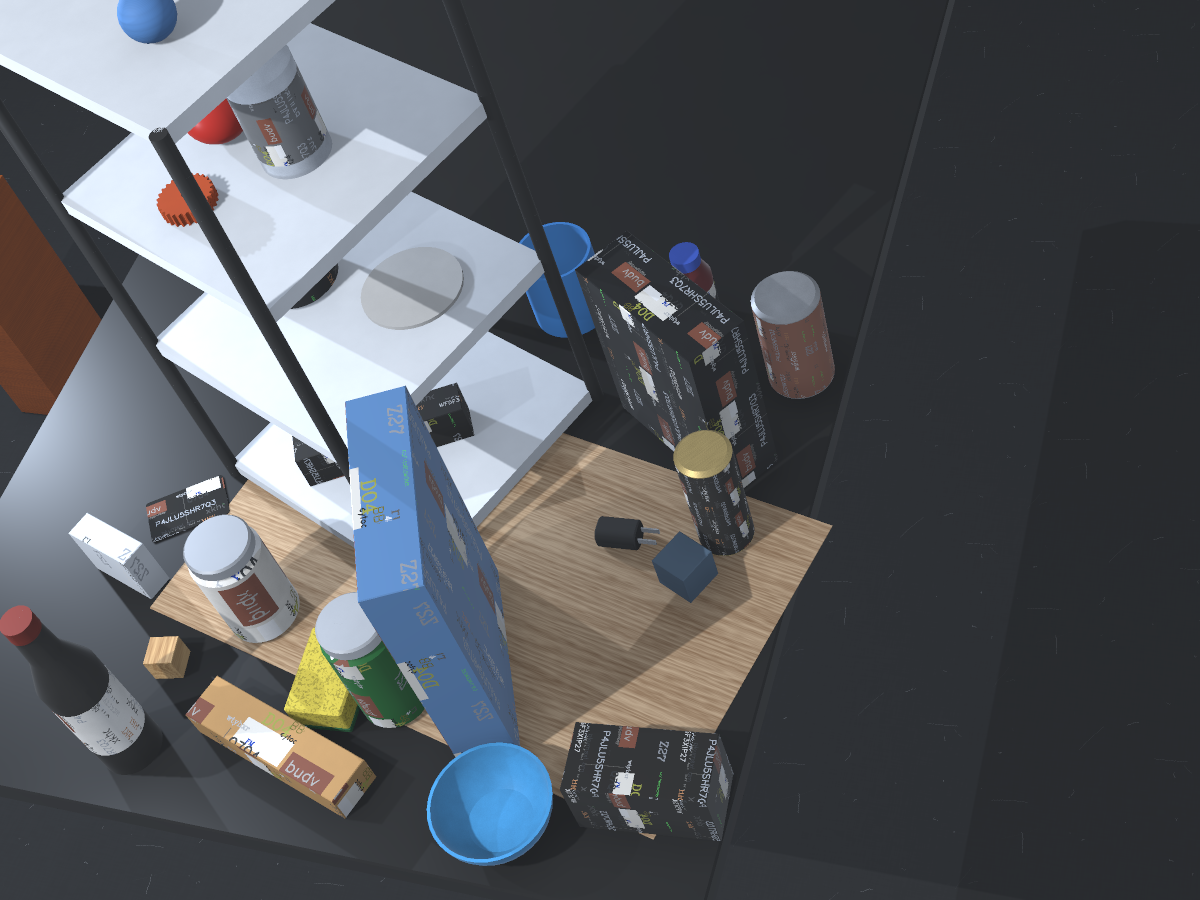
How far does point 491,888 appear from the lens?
59.06 inches

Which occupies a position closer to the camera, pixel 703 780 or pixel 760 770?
pixel 703 780

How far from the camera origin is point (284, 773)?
1.573 metres

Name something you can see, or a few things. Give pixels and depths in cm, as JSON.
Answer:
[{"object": "card", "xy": [187, 508], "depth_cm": 183.1}, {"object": "bowl", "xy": [490, 804], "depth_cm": 154.1}]

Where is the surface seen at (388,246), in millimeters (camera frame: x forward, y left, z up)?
(1689, 203, 195)

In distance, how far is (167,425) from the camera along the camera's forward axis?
191.2 centimetres

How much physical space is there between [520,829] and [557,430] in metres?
0.428

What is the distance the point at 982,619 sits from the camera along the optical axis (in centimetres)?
254.5

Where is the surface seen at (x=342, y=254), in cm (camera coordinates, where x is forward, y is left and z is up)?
(142.6, 20.8, 15.8)

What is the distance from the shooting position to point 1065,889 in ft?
7.492

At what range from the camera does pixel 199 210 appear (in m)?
1.284

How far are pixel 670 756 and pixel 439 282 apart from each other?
494 millimetres

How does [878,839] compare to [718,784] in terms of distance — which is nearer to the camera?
[718,784]

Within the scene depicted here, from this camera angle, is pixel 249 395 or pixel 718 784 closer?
pixel 718 784

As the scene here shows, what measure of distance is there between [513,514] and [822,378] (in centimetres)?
33.0

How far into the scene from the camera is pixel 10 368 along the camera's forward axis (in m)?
3.123

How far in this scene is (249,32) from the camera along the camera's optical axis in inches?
50.44

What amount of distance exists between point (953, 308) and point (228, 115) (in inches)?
65.89
